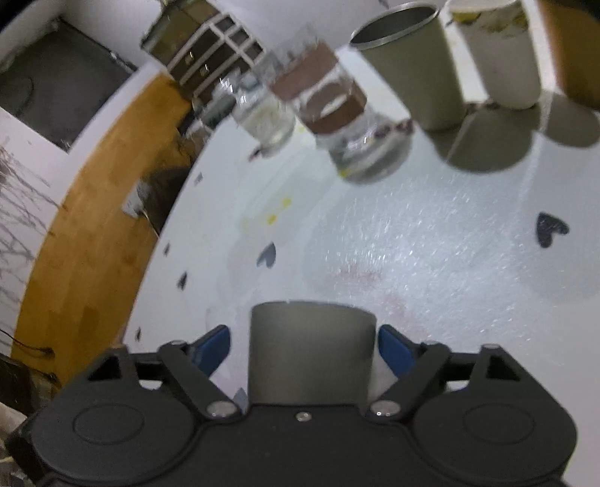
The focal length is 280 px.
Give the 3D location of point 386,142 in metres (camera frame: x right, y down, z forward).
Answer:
(0.078, -0.115, 0.248)

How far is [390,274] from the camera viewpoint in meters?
0.188

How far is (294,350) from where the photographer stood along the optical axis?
0.108 meters

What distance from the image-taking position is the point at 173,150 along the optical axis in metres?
1.180

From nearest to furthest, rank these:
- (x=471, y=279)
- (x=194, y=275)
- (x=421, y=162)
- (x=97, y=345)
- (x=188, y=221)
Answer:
(x=471, y=279) < (x=421, y=162) < (x=194, y=275) < (x=188, y=221) < (x=97, y=345)

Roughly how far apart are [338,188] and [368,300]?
0.396ft

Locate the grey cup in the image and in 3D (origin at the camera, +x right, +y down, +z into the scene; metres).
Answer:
[311,352], at (0.002, 0.037, 0.107)

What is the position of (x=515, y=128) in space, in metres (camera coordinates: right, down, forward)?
(0.169, -0.106, 0.160)

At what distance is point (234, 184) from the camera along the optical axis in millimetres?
428

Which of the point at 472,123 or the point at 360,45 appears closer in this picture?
the point at 360,45

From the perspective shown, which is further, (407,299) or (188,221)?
(188,221)

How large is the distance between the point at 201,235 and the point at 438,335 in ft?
1.230

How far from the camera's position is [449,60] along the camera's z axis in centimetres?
15.2

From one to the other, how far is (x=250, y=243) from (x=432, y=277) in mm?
213

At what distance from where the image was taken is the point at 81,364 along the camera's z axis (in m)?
0.805

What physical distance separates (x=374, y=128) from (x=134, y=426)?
30.6 centimetres

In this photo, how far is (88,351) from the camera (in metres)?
0.842

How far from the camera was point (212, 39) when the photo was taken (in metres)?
0.769
